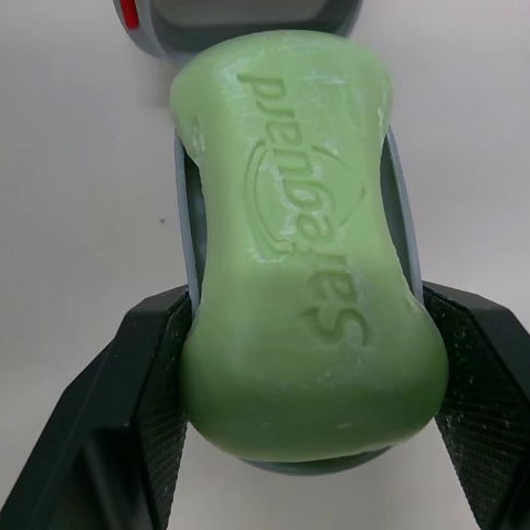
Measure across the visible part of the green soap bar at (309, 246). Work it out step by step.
True span ≈ 8.3 cm
Opposite edges: (302, 32), (317, 459)
Span in pixels = √((317 - 302)² + (459 - 32)²) = 427 px
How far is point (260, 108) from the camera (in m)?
0.08
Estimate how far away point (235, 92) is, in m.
0.08
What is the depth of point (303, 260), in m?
0.07
